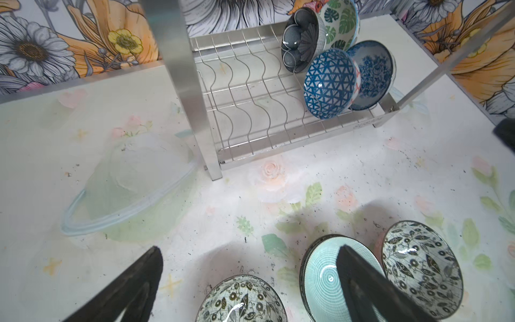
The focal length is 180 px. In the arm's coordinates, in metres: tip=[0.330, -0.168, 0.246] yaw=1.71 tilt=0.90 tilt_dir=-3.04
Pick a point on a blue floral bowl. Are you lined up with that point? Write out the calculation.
Blue floral bowl: pixel (369, 52)
Spot straight below the gripper: (242, 250)
Error right in the image ≈ 0.244 m
Error up in the image ≈ 0.324 m
Image right, in the arm's axes = (cos(yaw), sin(yaw)) = (cos(1.71), sin(1.71)) = (-0.139, 0.990)
Image up, in the arm's axes = (-sin(yaw), cos(yaw)) = (-0.990, -0.139)
Move = error right × image right + error up × image up = 0.244 × (-0.139, 0.990) + 0.324 × (-0.990, -0.139) = (-0.355, 0.197) m
Target = tip + move = (0.330, -0.168) + (-0.355, 0.197) = (-0.025, 0.029) m
Length of the move = √((-0.355)² + 0.197²) = 0.406 m
Lined up (within 0.02 m)? 0.406 ≥ 0.02, so no
